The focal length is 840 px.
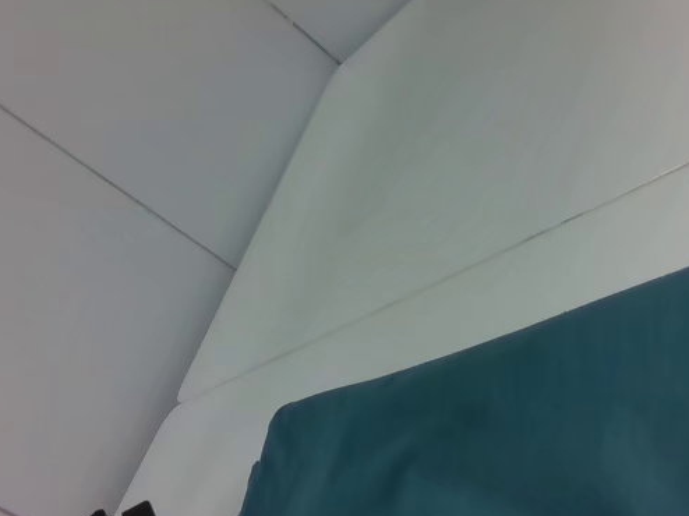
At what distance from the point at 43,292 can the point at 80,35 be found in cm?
33.3

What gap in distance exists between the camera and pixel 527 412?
0.419m

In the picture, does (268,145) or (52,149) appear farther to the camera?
(268,145)

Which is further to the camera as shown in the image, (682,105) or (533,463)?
(682,105)

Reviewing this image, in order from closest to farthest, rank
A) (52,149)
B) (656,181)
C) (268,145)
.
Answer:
(656,181) < (52,149) < (268,145)

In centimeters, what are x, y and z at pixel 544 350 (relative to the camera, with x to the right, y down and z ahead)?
(10.3, 4.8, 43.7)

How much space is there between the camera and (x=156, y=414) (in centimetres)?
97.1

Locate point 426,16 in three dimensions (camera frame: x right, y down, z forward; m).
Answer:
(0.099, -0.295, 1.043)

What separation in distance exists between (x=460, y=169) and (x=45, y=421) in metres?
0.535

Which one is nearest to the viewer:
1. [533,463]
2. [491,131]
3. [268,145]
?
[533,463]

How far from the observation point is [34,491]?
881mm

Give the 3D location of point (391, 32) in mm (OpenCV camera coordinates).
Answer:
(62, -300, 1138)

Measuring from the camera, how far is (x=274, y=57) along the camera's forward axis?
1.212 meters

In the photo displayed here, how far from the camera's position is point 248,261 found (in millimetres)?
1049

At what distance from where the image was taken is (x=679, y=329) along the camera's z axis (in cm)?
36.9

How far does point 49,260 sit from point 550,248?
25.62 inches

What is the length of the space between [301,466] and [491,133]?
11.69 inches

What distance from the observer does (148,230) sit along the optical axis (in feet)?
3.405

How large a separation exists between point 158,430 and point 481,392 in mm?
595

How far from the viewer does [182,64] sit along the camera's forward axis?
1.127 m

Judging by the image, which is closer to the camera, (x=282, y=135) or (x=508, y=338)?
(x=508, y=338)

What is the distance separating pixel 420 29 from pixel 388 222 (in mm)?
378

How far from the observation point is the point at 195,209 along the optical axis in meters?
1.081
